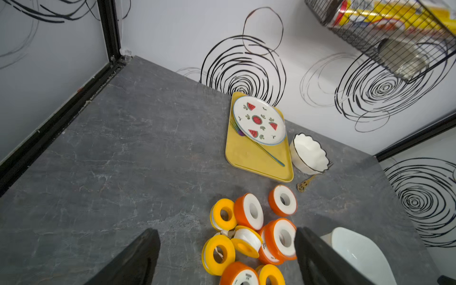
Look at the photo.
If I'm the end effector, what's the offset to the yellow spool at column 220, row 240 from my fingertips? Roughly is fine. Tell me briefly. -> Go 10 millimetres left, 199 millimetres down and 128 millimetres forward.
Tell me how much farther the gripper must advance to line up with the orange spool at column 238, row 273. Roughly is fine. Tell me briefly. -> Looks like 81 millimetres.
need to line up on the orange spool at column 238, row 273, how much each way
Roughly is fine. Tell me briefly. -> Shift 20 millimetres right and 208 millimetres down.
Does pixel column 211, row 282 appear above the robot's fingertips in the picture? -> No.
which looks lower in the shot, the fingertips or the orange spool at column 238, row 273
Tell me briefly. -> The orange spool at column 238, row 273 is lower in the shot.
